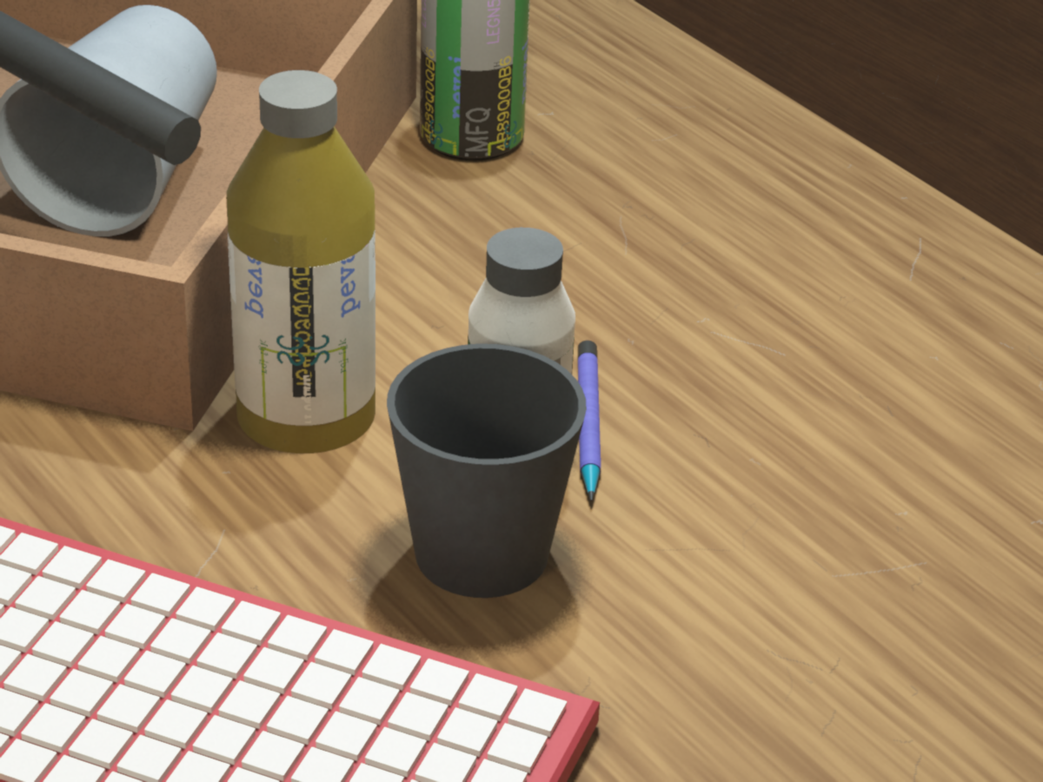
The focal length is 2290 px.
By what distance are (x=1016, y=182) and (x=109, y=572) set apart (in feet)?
7.361

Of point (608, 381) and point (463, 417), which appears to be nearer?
point (463, 417)

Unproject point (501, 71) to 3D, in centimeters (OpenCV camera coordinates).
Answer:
(-1.0, -15.6, 111.5)

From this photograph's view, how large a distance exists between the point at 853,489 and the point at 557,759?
0.213 metres

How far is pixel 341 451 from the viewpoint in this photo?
0.955 metres

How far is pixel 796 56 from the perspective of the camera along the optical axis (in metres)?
3.187

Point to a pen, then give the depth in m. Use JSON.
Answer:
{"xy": [592, 416], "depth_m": 0.966}

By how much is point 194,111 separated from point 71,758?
1.291ft

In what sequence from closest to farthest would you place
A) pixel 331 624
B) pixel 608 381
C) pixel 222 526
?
1. pixel 331 624
2. pixel 222 526
3. pixel 608 381

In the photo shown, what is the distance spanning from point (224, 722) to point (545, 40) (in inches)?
21.86

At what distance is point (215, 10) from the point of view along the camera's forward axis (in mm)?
1188

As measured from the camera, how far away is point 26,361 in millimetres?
966

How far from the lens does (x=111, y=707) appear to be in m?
0.807

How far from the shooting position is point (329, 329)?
918 millimetres

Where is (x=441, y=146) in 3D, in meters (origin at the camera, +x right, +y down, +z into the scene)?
(-0.040, -0.122, 1.141)

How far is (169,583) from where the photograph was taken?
2.822 ft

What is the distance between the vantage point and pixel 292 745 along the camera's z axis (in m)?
0.795

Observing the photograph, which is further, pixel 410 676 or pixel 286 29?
pixel 286 29
